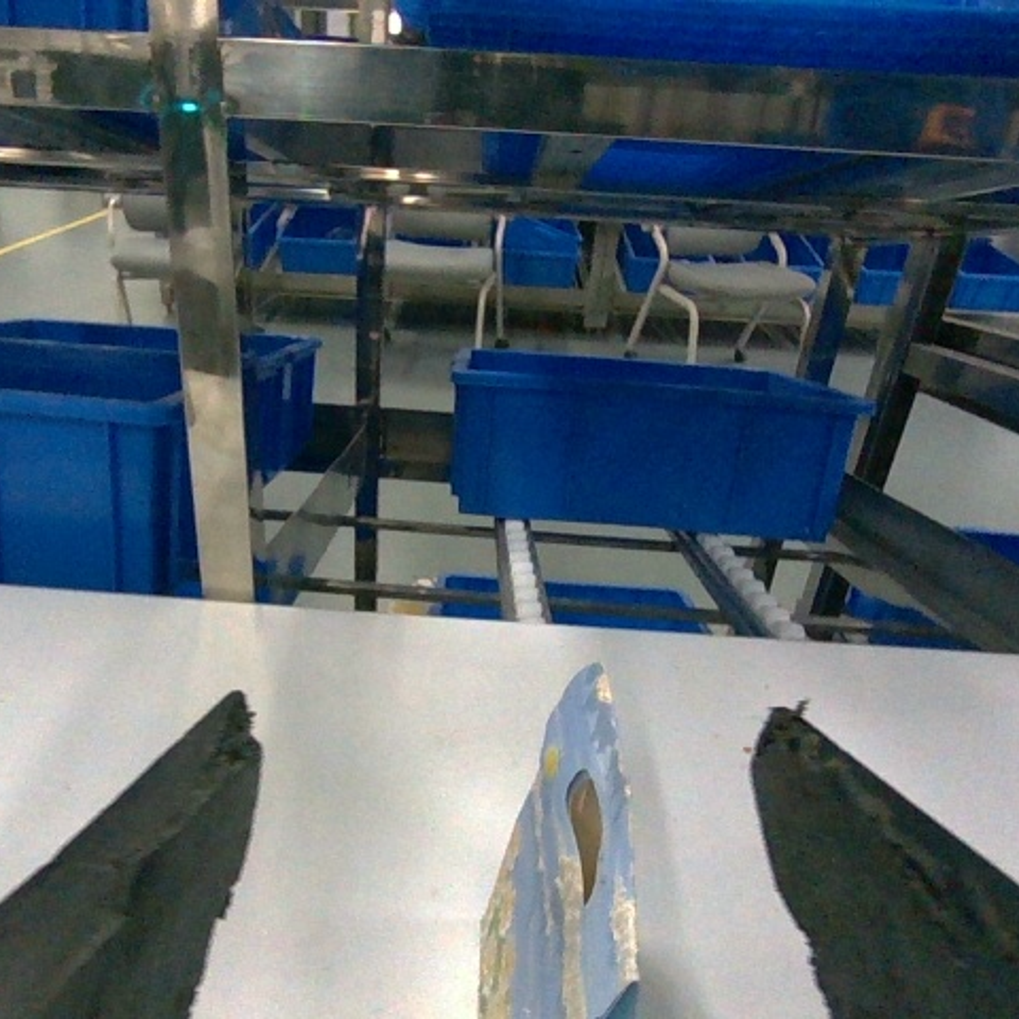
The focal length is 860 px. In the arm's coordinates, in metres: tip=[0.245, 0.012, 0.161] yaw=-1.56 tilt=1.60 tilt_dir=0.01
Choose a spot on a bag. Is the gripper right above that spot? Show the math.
Bag: pixel (565, 875)
Going straight down, the gripper lands: below the picture
Offset right in the picture ≈ 0.035 m
Offset up in the picture ≈ 0.106 m
Picture right, in the arm's axes = (cos(yaw), sin(yaw)) = (cos(-1.56), sin(-1.56)) = (0.011, -1.000)
Picture up, in the arm's axes = (-sin(yaw), cos(yaw)) = (1.000, 0.011)
Move = offset right · picture right + offset up · picture up = 0.035 · (0.011, -1.000) + 0.106 · (1.000, 0.011) = (0.106, -0.034) m
New position = tip + move = (0.245, 0.012) + (0.106, -0.034) = (0.351, -0.022) m
Distance to move = √(0.106² + (-0.034)²) = 0.111 m
Lined up (within 0.02 m)? 0.111 ≥ 0.02, so no
